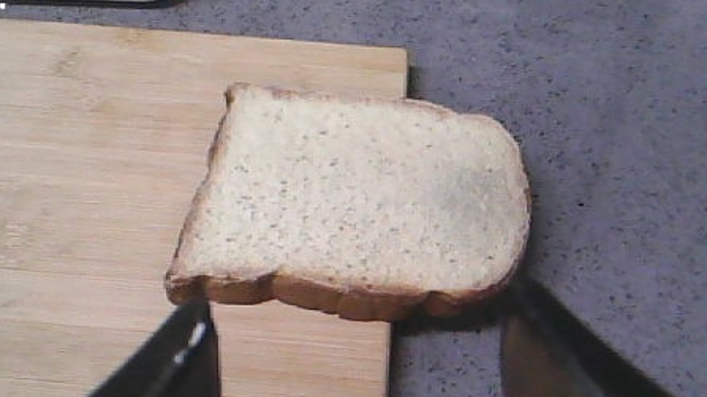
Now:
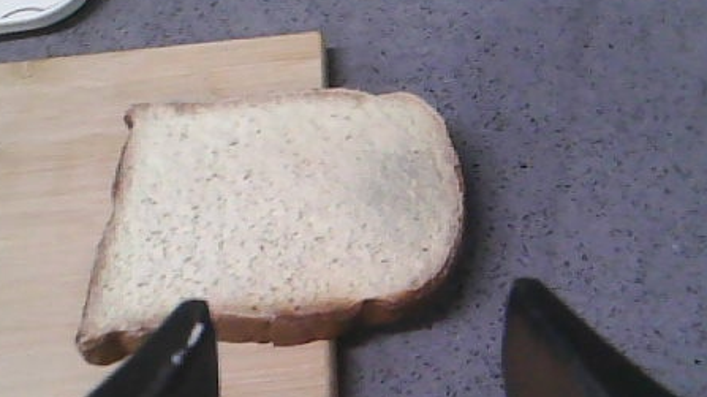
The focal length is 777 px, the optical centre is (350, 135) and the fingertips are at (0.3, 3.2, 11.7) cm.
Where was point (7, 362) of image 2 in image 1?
[94, 288]
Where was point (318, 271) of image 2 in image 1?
[391, 258]
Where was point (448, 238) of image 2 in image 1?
[512, 251]
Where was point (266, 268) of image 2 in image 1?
[344, 246]
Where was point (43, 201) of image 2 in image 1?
[139, 154]
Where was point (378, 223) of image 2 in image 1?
[450, 227]
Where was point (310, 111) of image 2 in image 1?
[396, 117]
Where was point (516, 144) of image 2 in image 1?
[575, 183]
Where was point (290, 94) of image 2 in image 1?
[378, 98]
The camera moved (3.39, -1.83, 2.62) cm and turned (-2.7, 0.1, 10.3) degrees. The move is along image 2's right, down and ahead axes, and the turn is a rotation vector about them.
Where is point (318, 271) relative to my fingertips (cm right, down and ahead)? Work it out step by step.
In image 1: (391, 258)
Lens distortion: small
Corrected for the turn = (391, 258) rotated by (2.7, -0.1, -10.3) degrees = (407, 212)
Disparity in x = 407 - 318 = 89 px
Pixels from centre = 407 - 350 = 57 px
Depth = (focal length · move right - pixels from centre · move ahead) / disparity = (777 · 3.39 - 57 · 2.62) / 89 = (2634.03 - 149.34) / 89 = 2484.69 / 89 = 27.9 cm
Right of the camera = (x - centre x) · depth / focal length = (318 - 350) · 27.9 / 777 = -1.1 cm
Down from the camera = (y - centre y) · depth / focal length = (271 - 135) · 27.9 / 777 = 4.9 cm
Offset = (right, down, depth) - fingertips = (-1.1, 4.9, 27.9) - (0.3, 3.2, 11.7) = (-1.4, 1.7, 16.2) cm
If I closed now, would that point be between the fingertips? no
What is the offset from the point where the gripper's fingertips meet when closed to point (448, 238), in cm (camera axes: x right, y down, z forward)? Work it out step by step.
In image 1: (512, 251)
Lens distortion: small
Corrected for the turn = (512, 251) rotated by (2.7, -0.1, -10.3) degrees = (525, 183)
Disparity in x = 525 - 448 = 77 px
Pixels from centre = 525 - 350 = 175 px
Depth = (focal length · move right - pixels from centre · move ahead) / disparity = (777 · 3.39 - 175 · 2.62) / 77 = (2634.03 - 458.5) / 77 = 2175.53 / 77 = 28.3 cm
Right of the camera = (x - centre x) · depth / focal length = (448 - 350) · 28.3 / 777 = 3.6 cm
Down from the camera = (y - centre y) · depth / focal length = (238 - 135) · 28.3 / 777 = 3.8 cm
Offset = (right, down, depth) - fingertips = (3.6, 3.8, 28.3) - (0.3, 3.2, 11.7) = (3.3, 0.6, 16.6) cm
If I closed now, would that point be between the fingertips? no
